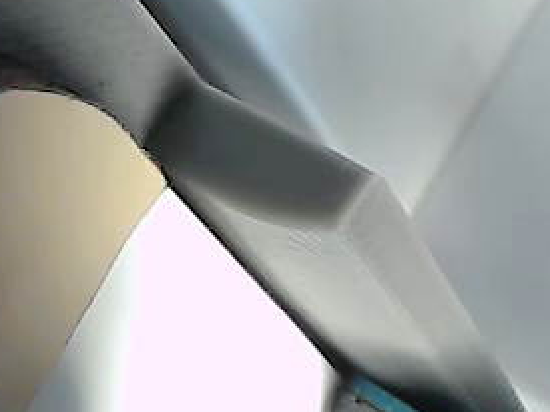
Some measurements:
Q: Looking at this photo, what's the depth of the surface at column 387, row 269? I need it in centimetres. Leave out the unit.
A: 12.0
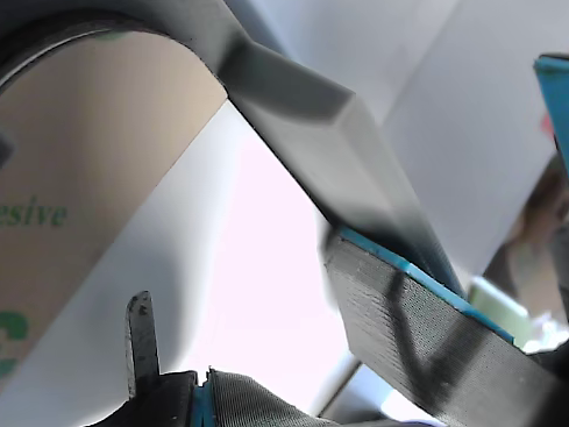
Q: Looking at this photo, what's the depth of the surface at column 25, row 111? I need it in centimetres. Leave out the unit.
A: 8.6
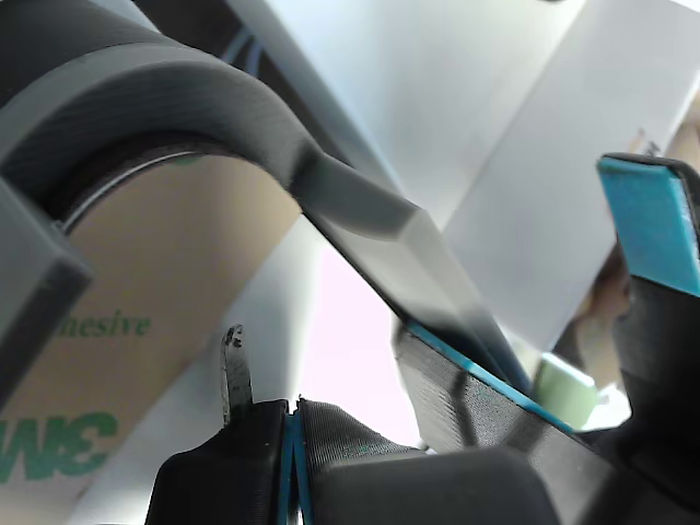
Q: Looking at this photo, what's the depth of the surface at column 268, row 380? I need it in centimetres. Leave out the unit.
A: 12.8
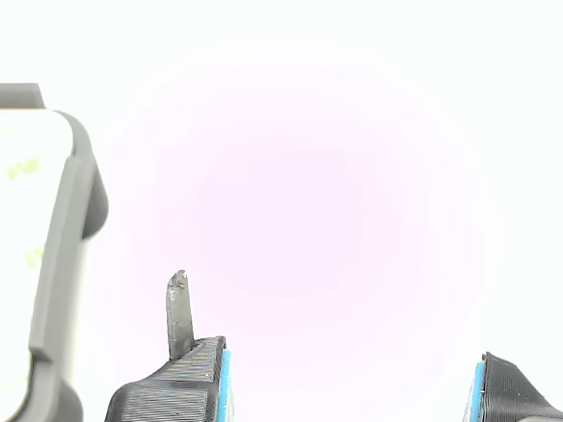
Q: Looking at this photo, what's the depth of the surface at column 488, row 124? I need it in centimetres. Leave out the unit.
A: 36.8
